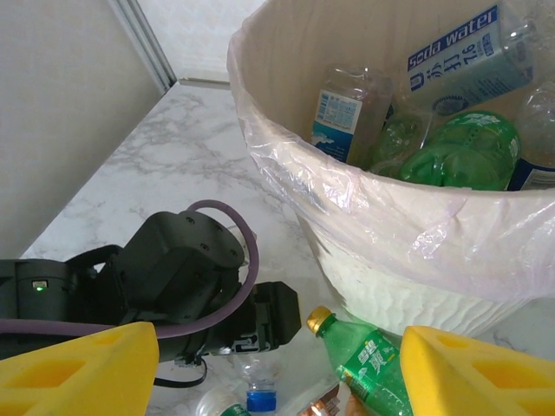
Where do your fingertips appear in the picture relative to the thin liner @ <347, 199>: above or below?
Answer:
Below.
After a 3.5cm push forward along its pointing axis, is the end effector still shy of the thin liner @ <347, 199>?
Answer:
Yes.
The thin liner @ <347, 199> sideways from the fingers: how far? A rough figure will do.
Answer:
3cm right.
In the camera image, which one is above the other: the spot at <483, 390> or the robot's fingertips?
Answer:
The robot's fingertips.
